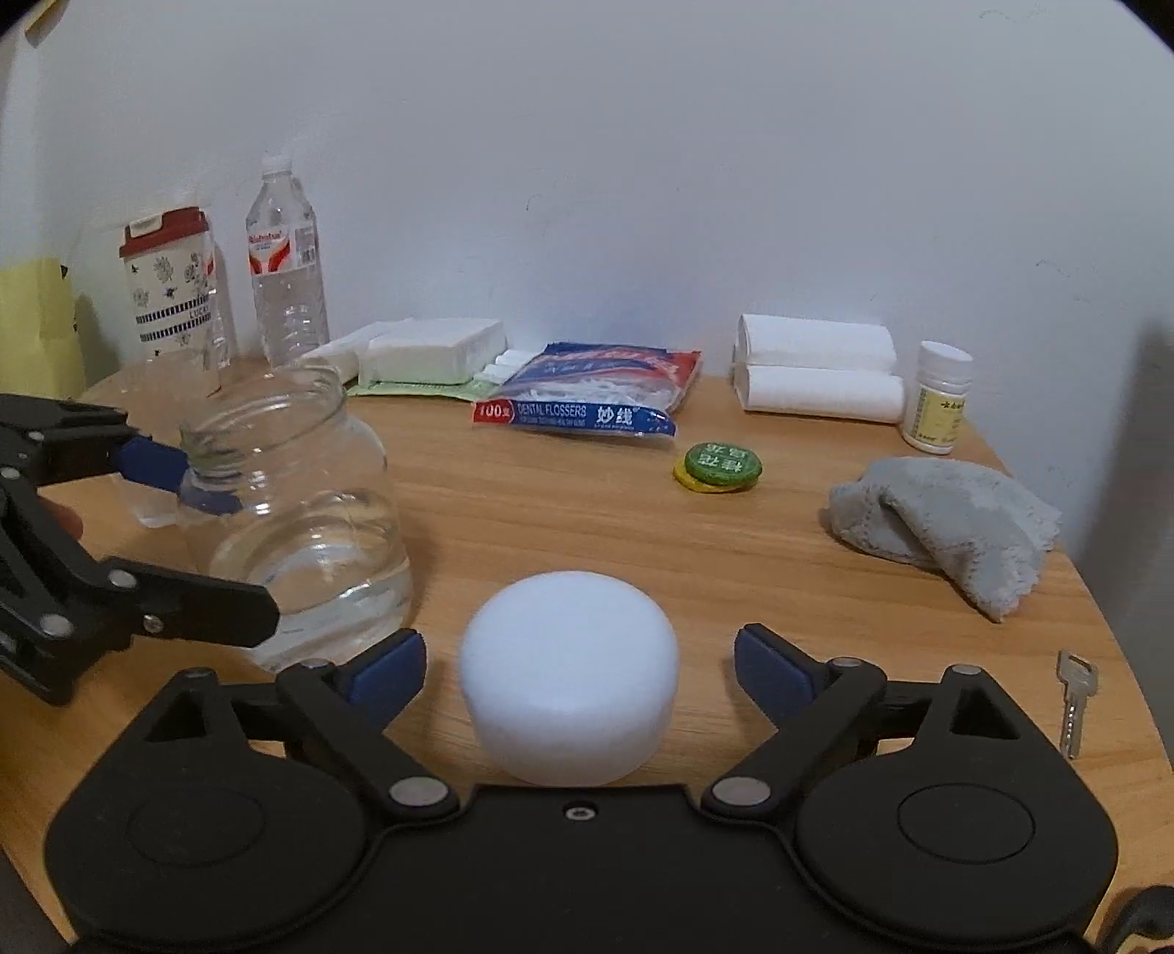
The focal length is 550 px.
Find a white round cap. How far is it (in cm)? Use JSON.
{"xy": [569, 672], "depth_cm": 11.7}
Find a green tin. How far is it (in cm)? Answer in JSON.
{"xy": [720, 467], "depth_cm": 27.1}
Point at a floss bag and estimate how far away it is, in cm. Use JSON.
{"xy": [588, 393], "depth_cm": 32.3}
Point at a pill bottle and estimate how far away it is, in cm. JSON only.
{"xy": [940, 408], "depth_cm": 30.0}
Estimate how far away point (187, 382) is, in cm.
25.7
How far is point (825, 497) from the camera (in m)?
0.27
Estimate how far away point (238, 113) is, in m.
0.40
